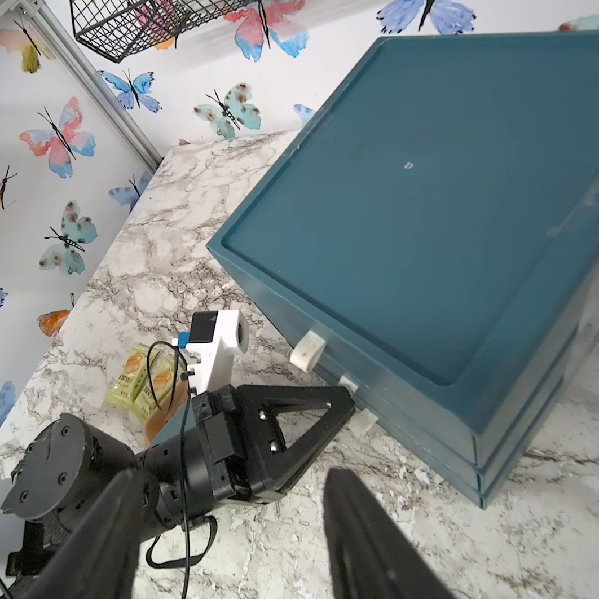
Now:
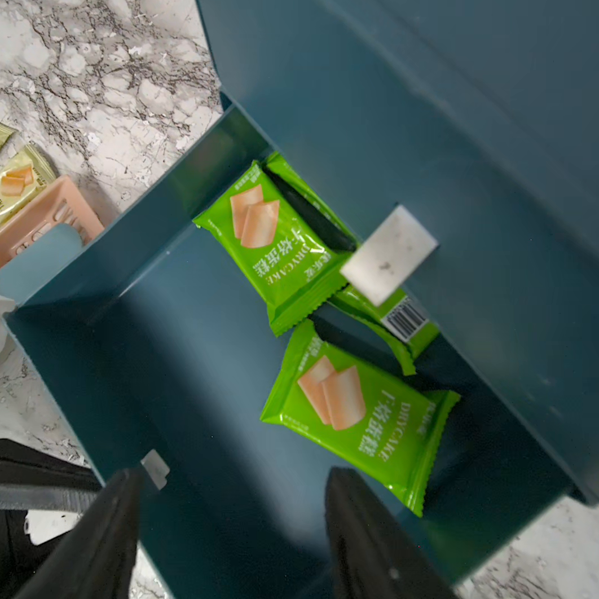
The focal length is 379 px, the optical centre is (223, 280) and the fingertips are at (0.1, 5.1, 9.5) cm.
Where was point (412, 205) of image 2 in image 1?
[313, 330]
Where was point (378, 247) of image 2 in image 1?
[301, 348]
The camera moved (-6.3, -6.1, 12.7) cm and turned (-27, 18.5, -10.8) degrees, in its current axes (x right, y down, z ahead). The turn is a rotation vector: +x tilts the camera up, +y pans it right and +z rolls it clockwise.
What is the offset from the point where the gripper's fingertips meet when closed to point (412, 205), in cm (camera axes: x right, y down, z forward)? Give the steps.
Match in image 1: (313, 330)
Lens distortion: small
With the camera's turn undone = (313, 330) rotated by (27, -18.5, 10.8) degrees = (195, 151)
Shift in x = 195 - 412 = -217 px
Pixels from centre = 195 - 223 = -28 px
Depth = (focal length * move right - pixels from centre * move ahead) / shift = (379 * (-6.3) - (-28) * 12.7) / (-217) = (-2387.7 - (-355.6)) / (-217) = -2032.1 / (-217) = 9.4 cm
Right of the camera ~ 4.7 cm
Down from the camera ~ -1.7 cm
Offset = (right, down, depth) - fingertips = (4.7, -1.7, 9.4) - (0.1, 5.1, 9.5) = (4.6, -6.8, -0.1) cm
If I closed now, would that point be between the fingertips? no
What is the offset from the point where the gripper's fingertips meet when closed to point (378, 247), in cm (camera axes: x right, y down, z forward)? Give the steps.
Match in image 1: (301, 348)
Lens distortion: small
With the camera's turn undone = (301, 348) rotated by (27, -18.5, 10.8) degrees = (179, 167)
Shift in x = 179 - 378 = -199 px
Pixels from centre = 179 - 223 = -44 px
Depth = (focal length * move right - pixels from centre * move ahead) / shift = (379 * (-6.3) - (-44) * 12.7) / (-199) = (-2387.7 - (-558.8)) / (-199) = -1828.9 / (-199) = 9.2 cm
Right of the camera = (x - centre x) * depth / focal length = (378 - 223) * 9.2 / 379 = 3.8 cm
Down from the camera = (y - centre y) * depth / focal length = (247 - 280) * 9.2 / 379 = -0.8 cm
Offset = (right, down, depth) - fingertips = (3.8, -0.8, 9.2) - (0.1, 5.1, 9.5) = (3.7, -5.9, -0.3) cm
If I closed now, would that point be between the fingertips? no
